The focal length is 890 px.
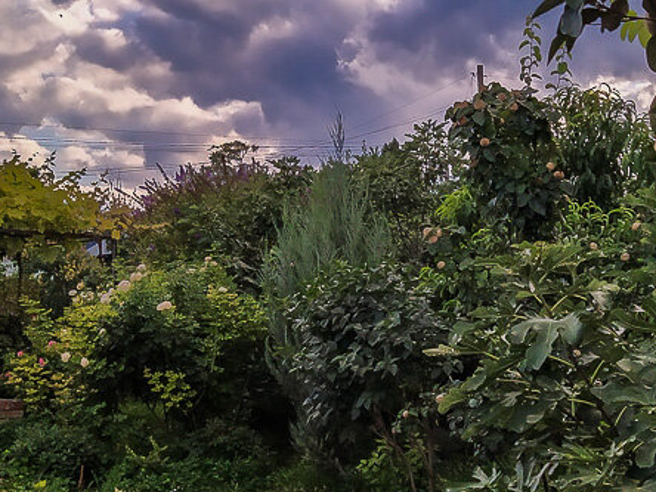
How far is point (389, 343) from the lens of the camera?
5.97 metres

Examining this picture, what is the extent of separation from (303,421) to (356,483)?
0.63m

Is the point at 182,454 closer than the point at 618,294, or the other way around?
the point at 618,294

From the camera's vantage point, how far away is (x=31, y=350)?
34.3ft

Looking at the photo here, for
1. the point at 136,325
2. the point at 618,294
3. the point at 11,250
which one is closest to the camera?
the point at 618,294

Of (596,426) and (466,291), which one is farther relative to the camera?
(466,291)

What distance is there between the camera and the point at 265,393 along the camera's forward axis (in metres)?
8.51

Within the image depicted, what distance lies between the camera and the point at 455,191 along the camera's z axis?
846cm

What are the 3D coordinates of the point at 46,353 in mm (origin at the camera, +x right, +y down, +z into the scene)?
(-2735, 1071, 9036)

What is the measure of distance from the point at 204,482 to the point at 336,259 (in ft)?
6.83

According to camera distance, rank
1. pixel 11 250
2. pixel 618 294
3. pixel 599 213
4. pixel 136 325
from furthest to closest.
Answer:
pixel 11 250 > pixel 136 325 > pixel 599 213 > pixel 618 294

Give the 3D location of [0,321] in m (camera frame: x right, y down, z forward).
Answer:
(-3.99, 0.94, 11.40)

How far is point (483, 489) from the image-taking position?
3.12 metres

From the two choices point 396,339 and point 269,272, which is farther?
point 269,272

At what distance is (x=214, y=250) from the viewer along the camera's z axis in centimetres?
1146

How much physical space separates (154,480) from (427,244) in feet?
9.21

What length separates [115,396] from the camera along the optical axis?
8.62m

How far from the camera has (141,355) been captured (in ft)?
27.6

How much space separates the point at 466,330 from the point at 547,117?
516 centimetres

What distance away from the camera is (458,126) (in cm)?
713

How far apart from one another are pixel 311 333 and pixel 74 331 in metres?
3.14

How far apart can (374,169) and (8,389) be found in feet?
16.9

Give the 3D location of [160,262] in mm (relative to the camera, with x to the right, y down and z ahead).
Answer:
(-2084, 218, 11505)
